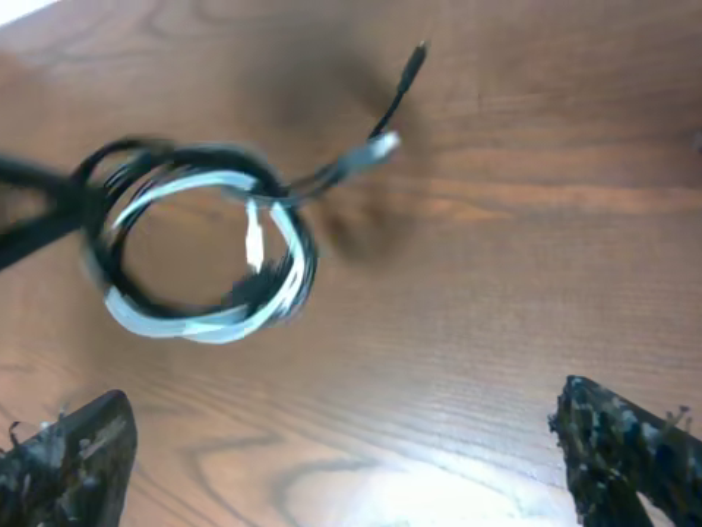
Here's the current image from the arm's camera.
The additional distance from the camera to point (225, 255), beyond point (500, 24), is 90 millimeters.
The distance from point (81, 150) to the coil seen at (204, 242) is 267 millimeters.
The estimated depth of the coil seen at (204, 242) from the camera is 456 millimeters.
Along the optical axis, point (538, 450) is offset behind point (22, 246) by 83 millimeters.
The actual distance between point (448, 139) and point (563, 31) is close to 103 millimeters.
